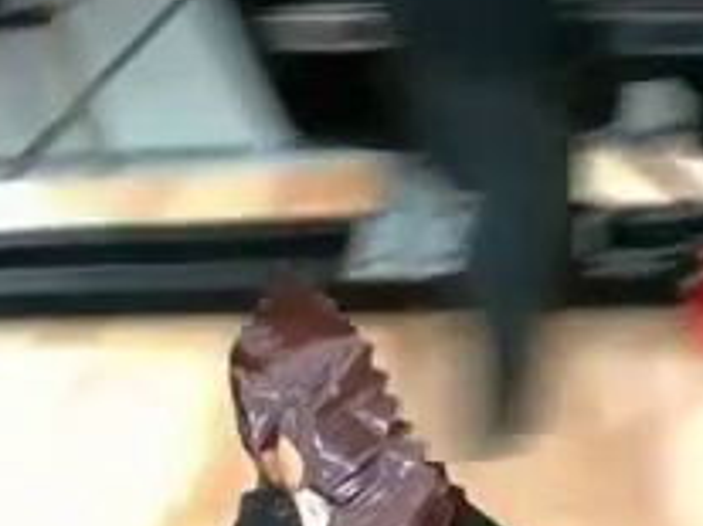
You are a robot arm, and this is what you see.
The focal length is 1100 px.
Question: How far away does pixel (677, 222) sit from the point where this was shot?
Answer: 56.1 cm.

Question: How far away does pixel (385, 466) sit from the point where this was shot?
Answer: 9.3 cm.

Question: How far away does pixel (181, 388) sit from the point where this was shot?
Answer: 51.7 cm.

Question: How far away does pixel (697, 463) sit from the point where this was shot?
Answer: 43.6 cm.

